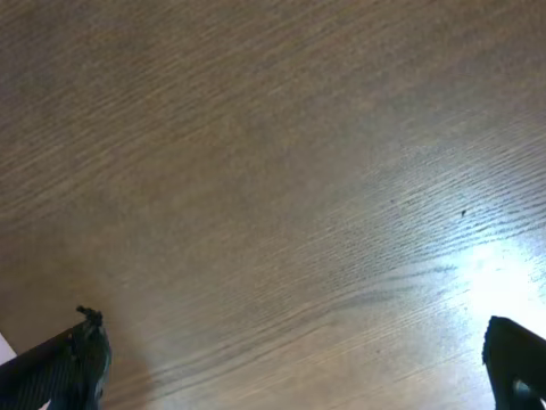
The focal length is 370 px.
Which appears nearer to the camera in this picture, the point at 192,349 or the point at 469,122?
the point at 469,122

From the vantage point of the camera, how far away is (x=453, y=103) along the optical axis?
228mm

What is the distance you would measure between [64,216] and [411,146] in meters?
0.23

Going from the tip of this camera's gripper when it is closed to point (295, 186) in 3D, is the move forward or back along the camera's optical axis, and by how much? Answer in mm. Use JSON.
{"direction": "forward", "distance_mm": 149}

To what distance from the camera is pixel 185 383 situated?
0.29m

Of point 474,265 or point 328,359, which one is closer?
point 474,265

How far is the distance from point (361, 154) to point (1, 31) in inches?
8.90

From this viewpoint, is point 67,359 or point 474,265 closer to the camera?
point 67,359

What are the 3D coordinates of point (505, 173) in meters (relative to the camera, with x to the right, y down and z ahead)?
(0.157, -0.021, 0.241)

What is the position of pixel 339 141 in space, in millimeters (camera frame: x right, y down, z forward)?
(43, -41, 236)

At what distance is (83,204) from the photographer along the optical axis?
9.78 inches

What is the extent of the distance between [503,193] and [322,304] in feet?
0.49

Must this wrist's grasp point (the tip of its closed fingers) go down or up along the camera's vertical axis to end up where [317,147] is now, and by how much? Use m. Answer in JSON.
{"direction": "up", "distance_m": 0.071}

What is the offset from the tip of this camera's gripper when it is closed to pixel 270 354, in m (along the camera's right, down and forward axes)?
(-0.006, 0.080, 0.188)

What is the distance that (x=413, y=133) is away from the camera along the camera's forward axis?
9.21 inches

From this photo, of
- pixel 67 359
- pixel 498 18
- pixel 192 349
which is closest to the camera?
pixel 67 359

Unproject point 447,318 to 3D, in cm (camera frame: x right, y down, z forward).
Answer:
(13.2, 8.6, 27.3)

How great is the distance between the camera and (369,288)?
0.873 feet

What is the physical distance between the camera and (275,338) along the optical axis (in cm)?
27.9

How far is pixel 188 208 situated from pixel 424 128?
0.16 m

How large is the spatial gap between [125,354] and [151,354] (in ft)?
0.07

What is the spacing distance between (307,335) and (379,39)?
0.21 meters

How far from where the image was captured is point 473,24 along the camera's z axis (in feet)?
0.70

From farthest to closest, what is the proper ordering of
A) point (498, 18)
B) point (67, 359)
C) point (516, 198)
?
point (516, 198), point (498, 18), point (67, 359)

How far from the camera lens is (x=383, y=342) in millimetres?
280

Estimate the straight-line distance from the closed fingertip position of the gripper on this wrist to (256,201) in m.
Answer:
0.16

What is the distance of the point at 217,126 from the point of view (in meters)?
0.23
